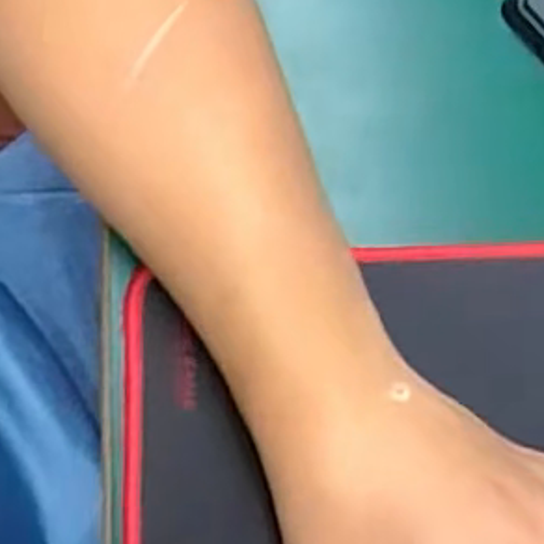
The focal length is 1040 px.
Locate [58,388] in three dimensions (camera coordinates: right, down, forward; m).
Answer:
(-0.097, 0.053, 0.501)

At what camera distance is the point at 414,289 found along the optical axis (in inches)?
15.77

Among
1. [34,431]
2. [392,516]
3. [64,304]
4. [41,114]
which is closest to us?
[392,516]

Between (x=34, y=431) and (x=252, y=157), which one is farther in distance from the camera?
(x=34, y=431)

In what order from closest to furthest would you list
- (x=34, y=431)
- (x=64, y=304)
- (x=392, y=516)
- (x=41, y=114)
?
(x=392, y=516), (x=41, y=114), (x=34, y=431), (x=64, y=304)

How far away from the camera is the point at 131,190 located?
354mm

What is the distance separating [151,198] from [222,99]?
0.133 ft

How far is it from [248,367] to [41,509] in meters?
0.16

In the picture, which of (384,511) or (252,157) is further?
(252,157)

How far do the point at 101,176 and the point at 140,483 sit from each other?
118 millimetres

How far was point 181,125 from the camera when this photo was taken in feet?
1.14

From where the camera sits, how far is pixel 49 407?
1.617 ft

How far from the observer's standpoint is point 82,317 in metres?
0.55

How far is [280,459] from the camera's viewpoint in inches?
13.77

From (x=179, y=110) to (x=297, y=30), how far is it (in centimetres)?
9.8

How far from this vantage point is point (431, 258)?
1.316 ft

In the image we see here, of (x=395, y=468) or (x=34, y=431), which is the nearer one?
(x=395, y=468)

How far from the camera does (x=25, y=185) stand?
21.96 inches

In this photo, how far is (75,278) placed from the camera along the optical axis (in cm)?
54.6

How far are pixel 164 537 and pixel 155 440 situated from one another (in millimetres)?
34

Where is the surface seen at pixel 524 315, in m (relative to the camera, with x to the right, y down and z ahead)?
(0.098, 0.017, 0.398)

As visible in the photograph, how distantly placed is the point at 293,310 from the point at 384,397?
42 millimetres

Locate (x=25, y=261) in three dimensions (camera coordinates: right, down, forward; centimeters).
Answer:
(-12.1, -0.6, 53.4)
